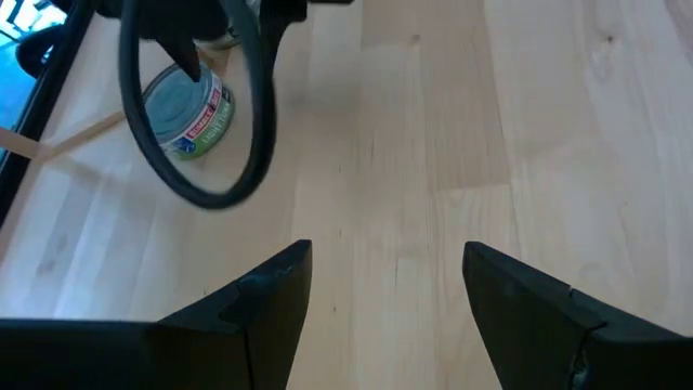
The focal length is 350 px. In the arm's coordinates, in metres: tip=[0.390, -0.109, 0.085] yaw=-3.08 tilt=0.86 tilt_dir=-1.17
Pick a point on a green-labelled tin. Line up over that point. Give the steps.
Green-labelled tin: pixel (191, 107)
Going straight down, the gripper lands at: (430, 304)
Error right in the image ≈ -0.173 m
Error up in the image ≈ 0.160 m
Image right, in the arm's axes = (cos(yaw), sin(yaw)) = (cos(-3.08), sin(-3.08)) = (-0.998, -0.062)
Image up, in the arm's axes = (-sin(yaw), cos(yaw)) = (0.062, -0.998)
Move = error right · image right + error up · image up = -0.173 · (-0.998, -0.062) + 0.160 · (0.062, -0.998) = (0.183, -0.149) m
New position = tip + move = (0.390, -0.109) + (0.183, -0.149) = (0.573, -0.258) m
Distance to move = √(0.183² + (-0.149)²) = 0.236 m
Already lined up (within 0.02 m)? 0.236 ≥ 0.02, so no
